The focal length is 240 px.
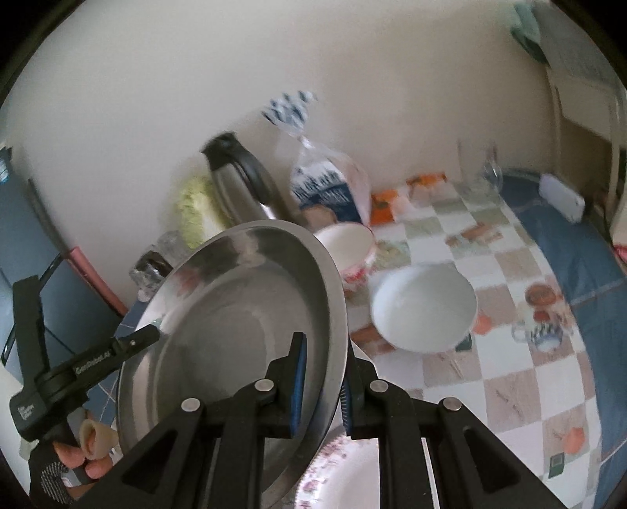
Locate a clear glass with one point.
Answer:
(478, 168)

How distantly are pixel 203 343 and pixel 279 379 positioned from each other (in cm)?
13.6

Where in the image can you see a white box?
(560, 196)

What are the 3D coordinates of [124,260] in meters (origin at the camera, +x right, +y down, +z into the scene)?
(-0.993, -0.077, 0.937)

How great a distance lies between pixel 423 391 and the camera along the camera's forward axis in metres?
0.21

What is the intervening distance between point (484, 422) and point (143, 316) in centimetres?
36.6

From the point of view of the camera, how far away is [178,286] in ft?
0.73

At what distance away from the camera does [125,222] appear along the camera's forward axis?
29.61 inches

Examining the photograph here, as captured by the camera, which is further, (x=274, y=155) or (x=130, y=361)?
(x=274, y=155)

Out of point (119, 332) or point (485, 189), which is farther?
point (119, 332)

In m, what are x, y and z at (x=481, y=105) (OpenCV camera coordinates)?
(0.357, -0.372, 0.329)

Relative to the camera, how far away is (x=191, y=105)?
1.436 feet

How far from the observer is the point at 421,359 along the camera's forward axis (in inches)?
9.46

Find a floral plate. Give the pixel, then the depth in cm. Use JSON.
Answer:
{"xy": [345, 474], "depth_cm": 17.3}

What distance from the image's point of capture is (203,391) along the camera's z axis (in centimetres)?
16.5

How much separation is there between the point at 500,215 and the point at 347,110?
371 millimetres

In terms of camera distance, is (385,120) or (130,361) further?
(385,120)

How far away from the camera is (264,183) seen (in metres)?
0.40

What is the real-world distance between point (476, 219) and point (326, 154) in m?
0.29

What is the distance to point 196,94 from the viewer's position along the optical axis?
41.8cm
